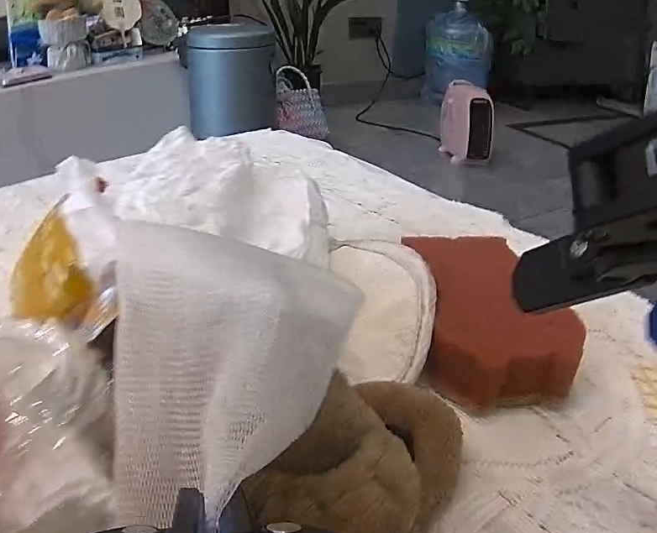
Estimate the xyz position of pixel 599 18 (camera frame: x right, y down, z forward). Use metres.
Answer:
(1.357, -1.226, 2.691)

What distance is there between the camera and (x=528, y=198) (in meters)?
1.65

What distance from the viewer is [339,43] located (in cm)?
228.5

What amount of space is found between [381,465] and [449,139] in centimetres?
180.4

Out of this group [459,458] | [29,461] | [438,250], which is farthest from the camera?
[438,250]

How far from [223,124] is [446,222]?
129.6 cm

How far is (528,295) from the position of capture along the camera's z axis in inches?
6.26

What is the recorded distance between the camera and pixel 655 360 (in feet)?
1.02

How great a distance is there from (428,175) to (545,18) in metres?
1.27

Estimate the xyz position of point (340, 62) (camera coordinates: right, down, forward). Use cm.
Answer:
(6.7, -78.6, 232.9)

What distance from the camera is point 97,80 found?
1545 mm

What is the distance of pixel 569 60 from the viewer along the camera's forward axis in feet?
8.78

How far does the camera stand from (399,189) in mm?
496

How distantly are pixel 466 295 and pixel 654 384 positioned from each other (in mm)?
115

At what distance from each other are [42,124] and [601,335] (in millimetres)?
1524

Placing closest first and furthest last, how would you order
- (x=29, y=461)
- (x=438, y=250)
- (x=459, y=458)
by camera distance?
(x=29, y=461) → (x=459, y=458) → (x=438, y=250)

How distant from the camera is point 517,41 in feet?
8.18

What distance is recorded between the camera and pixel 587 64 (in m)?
2.77

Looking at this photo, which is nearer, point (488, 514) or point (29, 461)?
point (29, 461)

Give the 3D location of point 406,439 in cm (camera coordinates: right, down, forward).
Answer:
(3.0, 6.4, 22.9)

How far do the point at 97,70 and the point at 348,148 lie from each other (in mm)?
782

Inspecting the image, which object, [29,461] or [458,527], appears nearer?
[29,461]
